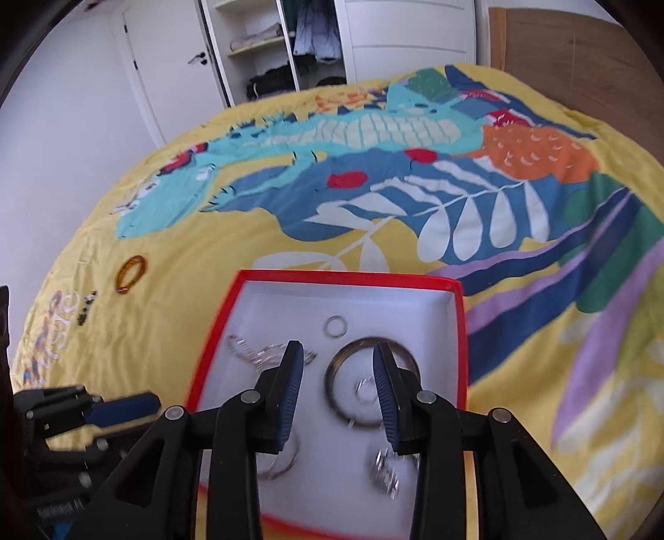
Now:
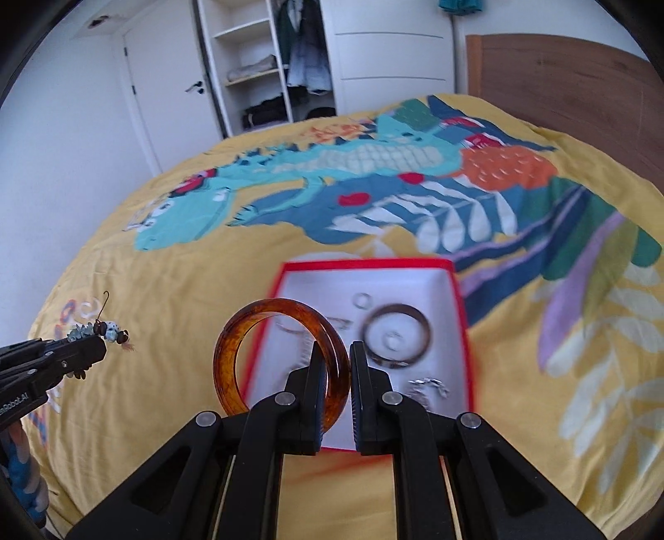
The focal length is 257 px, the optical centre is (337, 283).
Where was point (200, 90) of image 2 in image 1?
[203, 61]
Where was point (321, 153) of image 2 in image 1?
[319, 124]
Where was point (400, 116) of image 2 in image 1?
[414, 85]
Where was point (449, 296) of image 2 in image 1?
[451, 332]
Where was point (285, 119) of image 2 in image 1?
[292, 89]
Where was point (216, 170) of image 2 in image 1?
[207, 145]
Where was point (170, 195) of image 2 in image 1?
[159, 173]
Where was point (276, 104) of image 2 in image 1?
[282, 74]
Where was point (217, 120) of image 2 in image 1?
[221, 91]
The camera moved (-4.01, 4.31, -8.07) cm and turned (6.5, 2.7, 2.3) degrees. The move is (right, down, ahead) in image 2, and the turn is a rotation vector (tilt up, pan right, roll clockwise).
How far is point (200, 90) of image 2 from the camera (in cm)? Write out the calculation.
Same point in image 1: (203, 61)
Lens distortion: too large to triangulate
Depth by eye ~ 129.9 cm
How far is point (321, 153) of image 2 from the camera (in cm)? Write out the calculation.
Same point in image 1: (319, 124)
Lens distortion: too large to triangulate
Depth by eye ~ 66.5 cm
